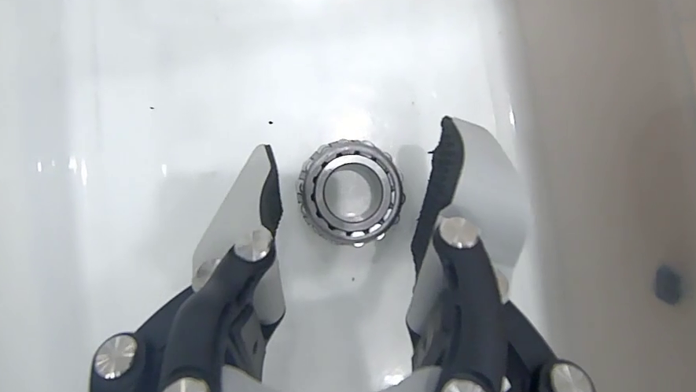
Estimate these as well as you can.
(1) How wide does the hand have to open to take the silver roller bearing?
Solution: 3.5 centimeters
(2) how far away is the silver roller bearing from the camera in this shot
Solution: 13.1 centimeters
